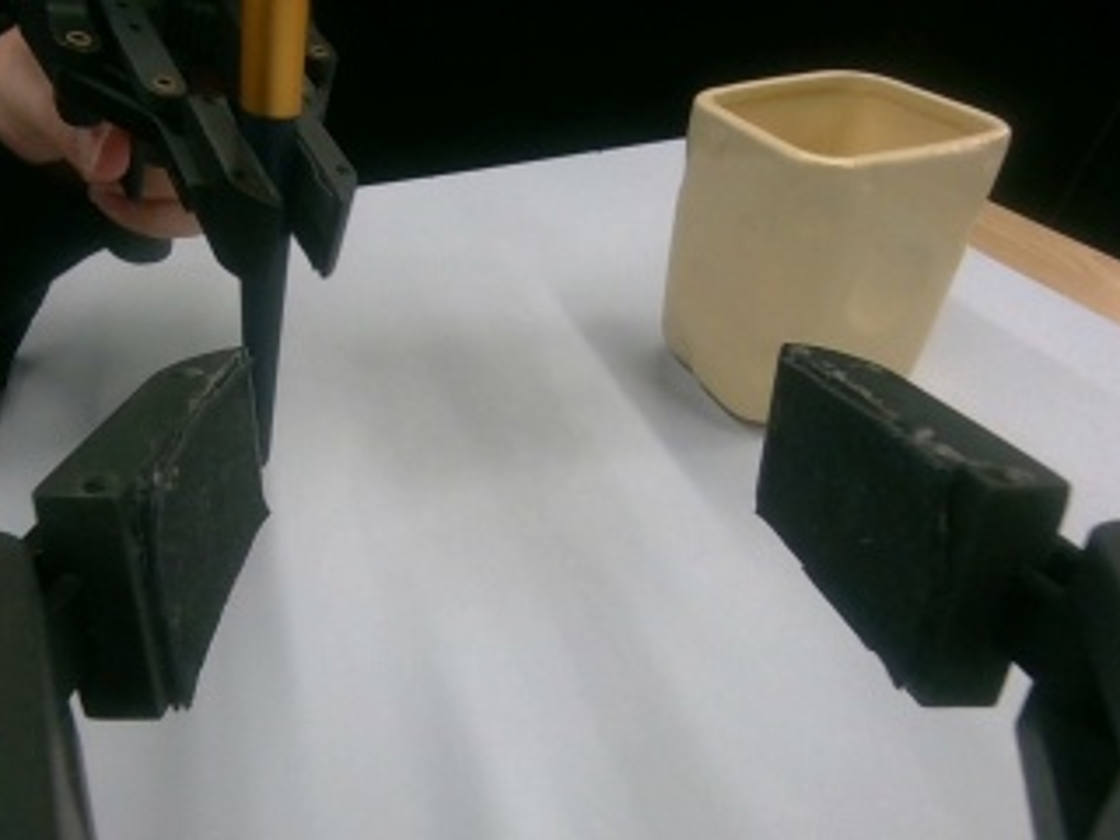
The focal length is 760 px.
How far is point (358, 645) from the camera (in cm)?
23.2
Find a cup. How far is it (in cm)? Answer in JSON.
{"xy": [841, 162], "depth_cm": 22.8}
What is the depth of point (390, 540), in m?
0.27
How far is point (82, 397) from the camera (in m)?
0.34
